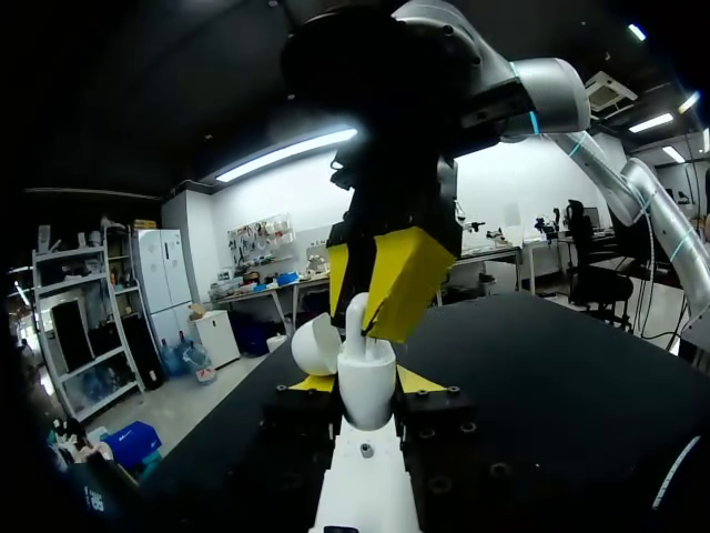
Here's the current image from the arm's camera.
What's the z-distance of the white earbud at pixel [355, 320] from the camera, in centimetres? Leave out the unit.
8
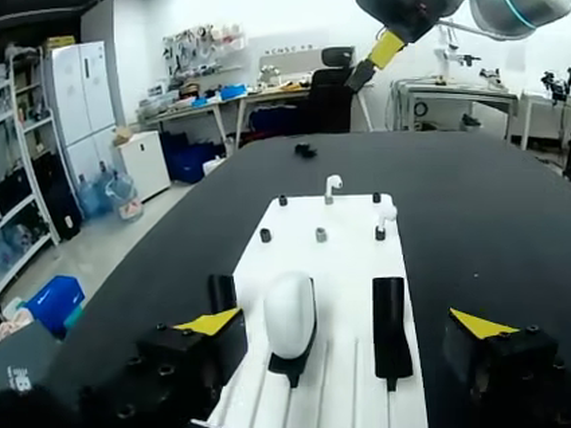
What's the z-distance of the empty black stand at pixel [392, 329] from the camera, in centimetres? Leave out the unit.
16
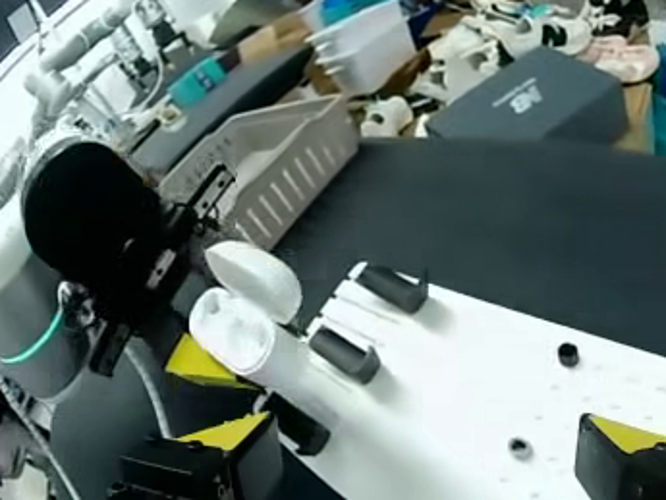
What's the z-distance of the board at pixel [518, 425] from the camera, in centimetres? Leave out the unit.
19
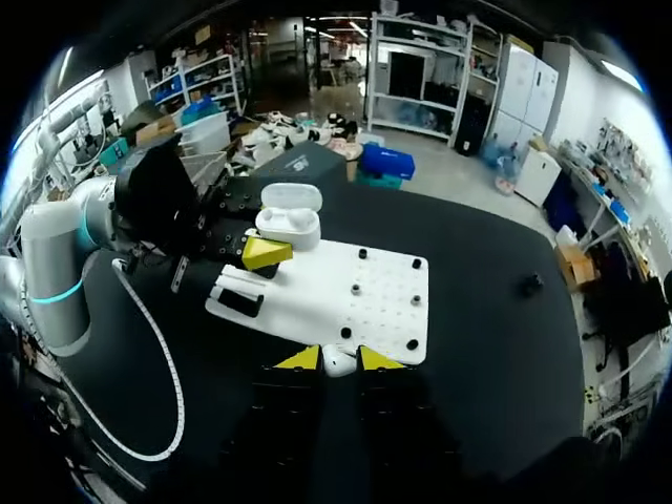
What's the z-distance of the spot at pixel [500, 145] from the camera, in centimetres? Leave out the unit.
197
